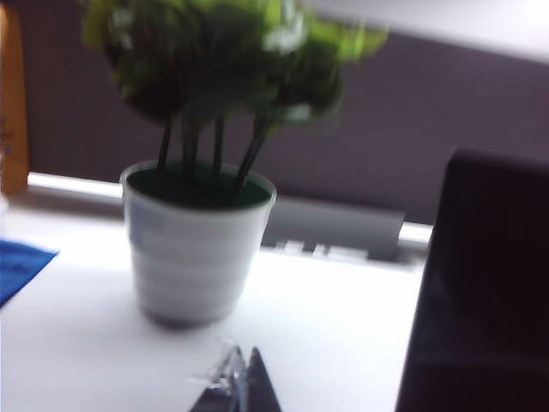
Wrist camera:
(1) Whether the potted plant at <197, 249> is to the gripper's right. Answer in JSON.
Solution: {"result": false}
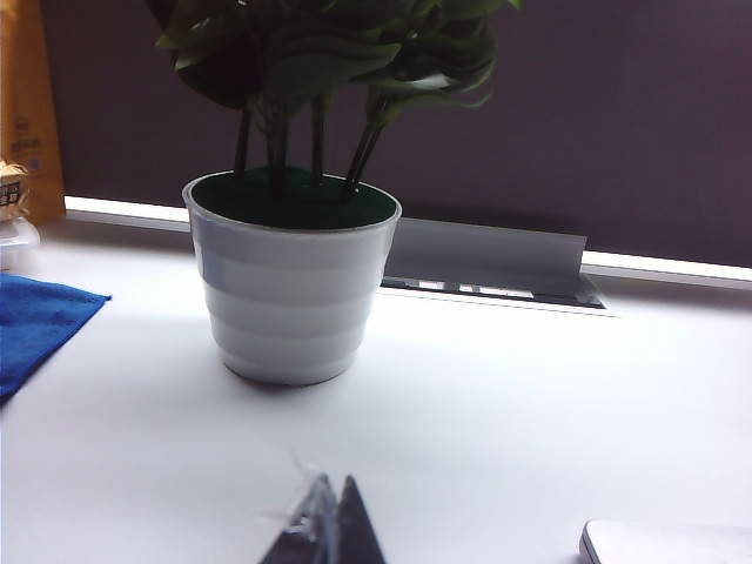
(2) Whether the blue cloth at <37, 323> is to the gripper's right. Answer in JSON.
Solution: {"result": false}
